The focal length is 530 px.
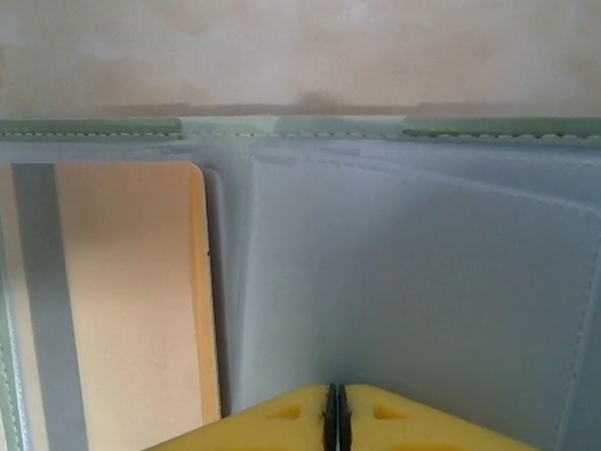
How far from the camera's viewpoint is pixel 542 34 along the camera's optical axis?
0.07 meters

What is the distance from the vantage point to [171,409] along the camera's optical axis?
0.11 meters

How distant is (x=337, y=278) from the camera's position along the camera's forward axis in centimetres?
9.3

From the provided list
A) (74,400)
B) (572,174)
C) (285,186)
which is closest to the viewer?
(572,174)

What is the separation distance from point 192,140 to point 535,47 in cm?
6.4

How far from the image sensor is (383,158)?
3.38 inches

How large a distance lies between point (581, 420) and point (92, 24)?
116 millimetres

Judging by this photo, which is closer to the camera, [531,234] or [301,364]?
[531,234]

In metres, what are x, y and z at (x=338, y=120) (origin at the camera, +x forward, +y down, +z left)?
(0.091, -0.018, -0.007)

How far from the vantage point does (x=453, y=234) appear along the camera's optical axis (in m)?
0.08

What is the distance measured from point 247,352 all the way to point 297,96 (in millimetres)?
49

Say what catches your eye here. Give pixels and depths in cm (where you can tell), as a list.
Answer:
- clear sleeve [430, 272]
- card holder [309, 128]: 9.4 cm

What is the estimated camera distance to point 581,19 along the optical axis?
7.2 centimetres

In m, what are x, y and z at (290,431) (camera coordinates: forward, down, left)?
(0.073, 0.028, 0.001)

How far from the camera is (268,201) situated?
97 millimetres

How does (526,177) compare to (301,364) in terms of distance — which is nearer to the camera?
(526,177)

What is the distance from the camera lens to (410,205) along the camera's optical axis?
0.279 feet

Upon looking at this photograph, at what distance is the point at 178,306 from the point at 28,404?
0.183 ft
